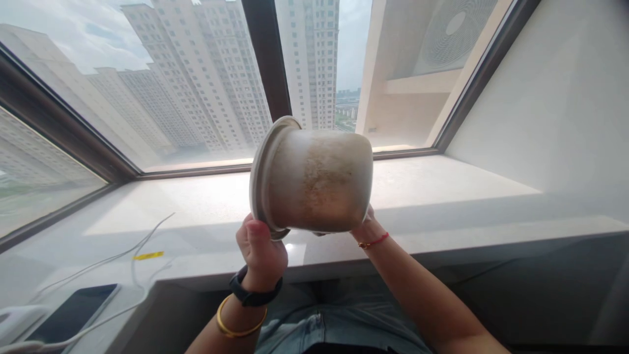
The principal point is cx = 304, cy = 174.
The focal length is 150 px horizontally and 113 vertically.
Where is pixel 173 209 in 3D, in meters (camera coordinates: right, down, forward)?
(-0.444, 0.156, 0.513)

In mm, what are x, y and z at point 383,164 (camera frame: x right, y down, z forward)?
(341, -61, 656)

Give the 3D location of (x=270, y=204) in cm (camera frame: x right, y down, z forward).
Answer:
(-3.7, 4.1, 16.2)

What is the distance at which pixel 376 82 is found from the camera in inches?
45.12

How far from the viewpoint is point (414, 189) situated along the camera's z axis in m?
0.50

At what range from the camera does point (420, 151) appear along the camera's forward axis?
0.73m

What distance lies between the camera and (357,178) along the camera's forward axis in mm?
147

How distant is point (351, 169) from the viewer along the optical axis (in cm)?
14.6

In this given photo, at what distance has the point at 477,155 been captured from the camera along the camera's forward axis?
1.981 feet

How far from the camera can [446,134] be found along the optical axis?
2.177ft

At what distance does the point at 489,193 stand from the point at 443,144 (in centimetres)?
33.7

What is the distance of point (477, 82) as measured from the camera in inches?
20.43

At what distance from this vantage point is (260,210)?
6.28 inches

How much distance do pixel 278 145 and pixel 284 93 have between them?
1.505ft

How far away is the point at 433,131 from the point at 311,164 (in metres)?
0.92
